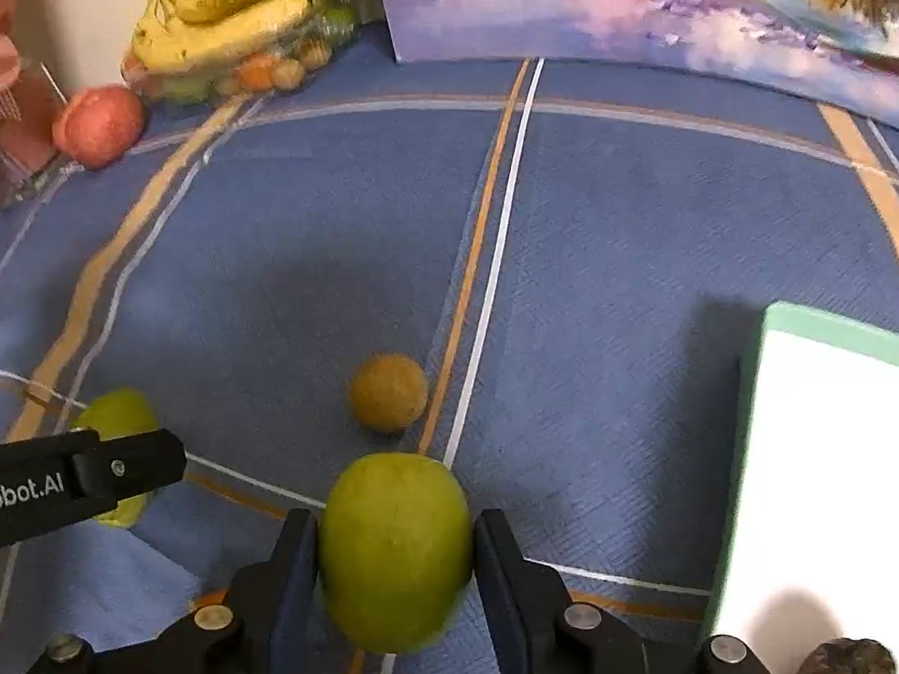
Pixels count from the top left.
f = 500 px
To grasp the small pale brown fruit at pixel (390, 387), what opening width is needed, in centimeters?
2.6 cm

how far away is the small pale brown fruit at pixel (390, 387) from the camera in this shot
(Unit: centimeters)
16.1 cm

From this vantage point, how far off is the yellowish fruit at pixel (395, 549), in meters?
0.107 m

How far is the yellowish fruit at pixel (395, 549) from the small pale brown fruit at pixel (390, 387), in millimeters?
66 mm

